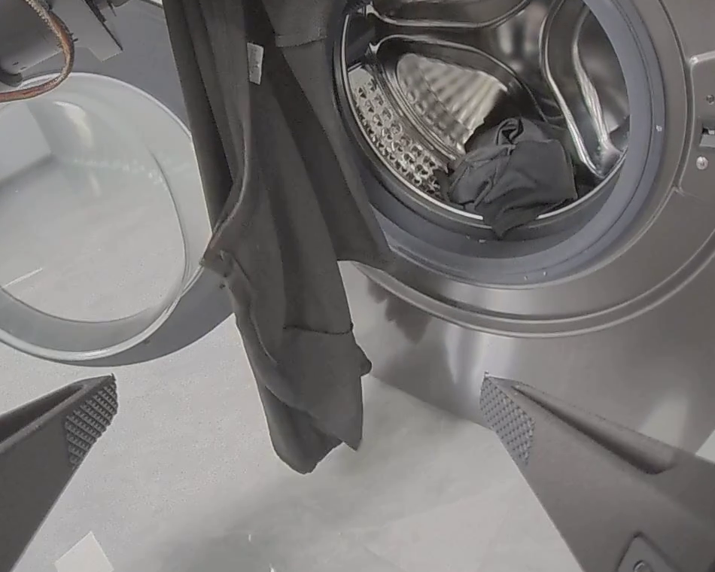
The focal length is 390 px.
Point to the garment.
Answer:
[275,181]

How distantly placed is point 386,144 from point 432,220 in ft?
0.76

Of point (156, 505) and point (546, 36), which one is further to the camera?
point (156, 505)

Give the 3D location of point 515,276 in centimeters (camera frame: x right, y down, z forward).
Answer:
(14.8, -0.5, 36.7)

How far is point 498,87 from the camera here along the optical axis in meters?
0.52

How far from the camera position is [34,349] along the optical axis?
34.1 centimetres

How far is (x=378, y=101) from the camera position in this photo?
61.5 cm

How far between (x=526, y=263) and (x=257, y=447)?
51.2 cm

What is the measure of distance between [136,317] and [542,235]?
0.46 metres

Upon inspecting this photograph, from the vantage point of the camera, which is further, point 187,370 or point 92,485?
point 187,370

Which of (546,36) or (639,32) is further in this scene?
(546,36)

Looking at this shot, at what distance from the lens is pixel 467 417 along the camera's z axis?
0.60 metres

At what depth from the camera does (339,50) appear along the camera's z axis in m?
0.37

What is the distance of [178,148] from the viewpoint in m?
0.35

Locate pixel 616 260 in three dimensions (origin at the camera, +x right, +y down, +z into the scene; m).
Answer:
(0.209, -0.010, 0.295)

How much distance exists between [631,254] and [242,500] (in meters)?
0.59

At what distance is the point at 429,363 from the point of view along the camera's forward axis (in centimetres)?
55.0

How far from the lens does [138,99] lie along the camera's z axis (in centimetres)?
30.6
